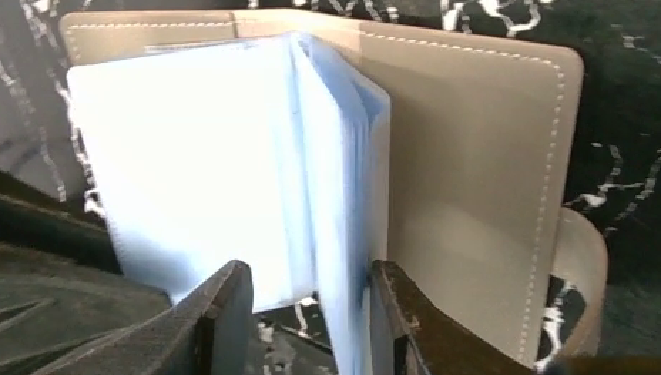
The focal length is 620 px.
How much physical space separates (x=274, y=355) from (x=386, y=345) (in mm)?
185

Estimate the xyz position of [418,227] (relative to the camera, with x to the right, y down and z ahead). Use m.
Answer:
(0.027, 0.012, 0.187)

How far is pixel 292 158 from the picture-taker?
18.2cm

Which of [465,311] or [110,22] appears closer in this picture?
[465,311]

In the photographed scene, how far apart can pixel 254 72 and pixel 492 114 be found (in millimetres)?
67

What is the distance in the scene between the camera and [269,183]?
18.4 centimetres

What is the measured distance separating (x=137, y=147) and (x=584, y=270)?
12.9cm

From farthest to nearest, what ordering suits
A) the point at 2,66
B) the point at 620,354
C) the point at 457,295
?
the point at 2,66 > the point at 457,295 > the point at 620,354

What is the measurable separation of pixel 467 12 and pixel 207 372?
103mm

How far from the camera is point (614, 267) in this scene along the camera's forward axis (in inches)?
6.16

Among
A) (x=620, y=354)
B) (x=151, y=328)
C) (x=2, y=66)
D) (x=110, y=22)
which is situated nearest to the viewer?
(x=151, y=328)

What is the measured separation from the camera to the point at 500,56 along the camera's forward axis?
0.15 m

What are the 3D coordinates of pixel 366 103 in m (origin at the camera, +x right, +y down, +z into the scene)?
(0.009, -0.021, 0.158)

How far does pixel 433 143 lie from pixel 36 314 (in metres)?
0.12

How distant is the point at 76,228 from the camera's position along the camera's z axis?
189 millimetres

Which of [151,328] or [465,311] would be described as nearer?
[151,328]

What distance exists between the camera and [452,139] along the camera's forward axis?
0.551 ft

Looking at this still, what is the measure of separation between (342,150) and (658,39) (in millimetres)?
73

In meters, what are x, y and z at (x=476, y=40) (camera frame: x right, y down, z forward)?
(0.036, -0.036, 0.151)

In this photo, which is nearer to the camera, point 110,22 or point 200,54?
point 200,54

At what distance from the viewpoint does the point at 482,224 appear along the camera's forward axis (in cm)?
17.4

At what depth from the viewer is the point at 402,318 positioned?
0.10 metres

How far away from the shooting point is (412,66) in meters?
0.17
